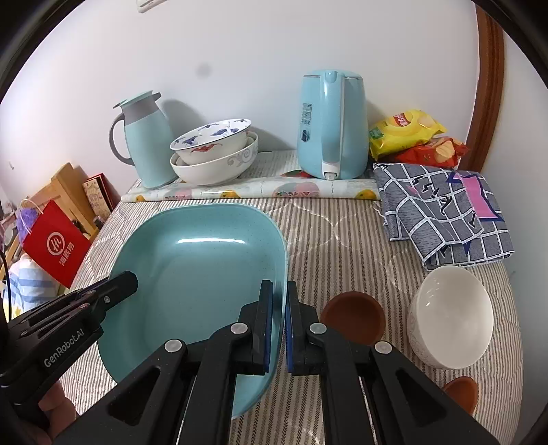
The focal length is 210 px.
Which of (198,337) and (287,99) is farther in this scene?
(287,99)

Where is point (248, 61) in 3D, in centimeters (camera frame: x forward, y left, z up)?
(34.8, 6.6, 37.9)

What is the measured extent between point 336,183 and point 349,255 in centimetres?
12.9

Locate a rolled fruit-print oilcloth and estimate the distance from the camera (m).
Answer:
(253, 188), 0.370 m

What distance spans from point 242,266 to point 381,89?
0.483 metres

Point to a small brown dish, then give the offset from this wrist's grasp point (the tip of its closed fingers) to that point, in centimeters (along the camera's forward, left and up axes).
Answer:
(353, 315), offset (8.9, -8.5, -5.8)

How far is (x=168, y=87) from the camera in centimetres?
39.0

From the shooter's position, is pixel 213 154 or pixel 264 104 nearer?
pixel 213 154

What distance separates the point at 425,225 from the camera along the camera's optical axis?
224 millimetres

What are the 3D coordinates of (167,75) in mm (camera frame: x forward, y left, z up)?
(364, 278, 396)

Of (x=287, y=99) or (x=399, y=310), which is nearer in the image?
(x=399, y=310)

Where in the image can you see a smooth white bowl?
(452,315)

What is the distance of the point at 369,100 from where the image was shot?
38.3 centimetres

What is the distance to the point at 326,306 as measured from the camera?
0.215m

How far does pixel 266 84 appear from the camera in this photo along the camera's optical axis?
0.389 meters

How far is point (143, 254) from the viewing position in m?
0.156

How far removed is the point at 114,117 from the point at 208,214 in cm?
64.4

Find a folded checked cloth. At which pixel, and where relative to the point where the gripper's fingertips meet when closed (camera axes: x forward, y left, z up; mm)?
[445, 212], offset (131, -269, 70)

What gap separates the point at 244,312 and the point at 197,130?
0.490m

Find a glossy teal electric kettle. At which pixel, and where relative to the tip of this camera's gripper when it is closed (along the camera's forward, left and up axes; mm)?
(331, 127), offset (130, -72, 183)

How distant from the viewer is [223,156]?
0.363 m

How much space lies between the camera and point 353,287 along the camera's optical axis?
25.1cm
